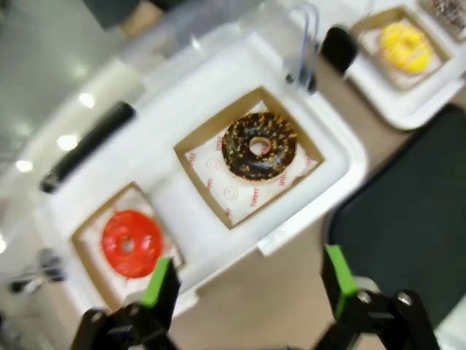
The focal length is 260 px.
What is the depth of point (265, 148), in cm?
31.9
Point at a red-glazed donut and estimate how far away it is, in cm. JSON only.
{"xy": [132, 242], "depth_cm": 31.7}
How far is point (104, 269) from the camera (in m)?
0.343
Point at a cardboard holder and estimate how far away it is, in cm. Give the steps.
Location: (242, 106)
Edges: (198, 193), (294, 120)
Apparent size = √((294 − 198)² + (193 − 120)²) = 121 px
Actual size ≈ 15.0 cm
Distance from the camera = focal length × actual size ÷ apparent size = 260 × 15.0 ÷ 121 = 32.2 cm
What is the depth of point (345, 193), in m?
0.301
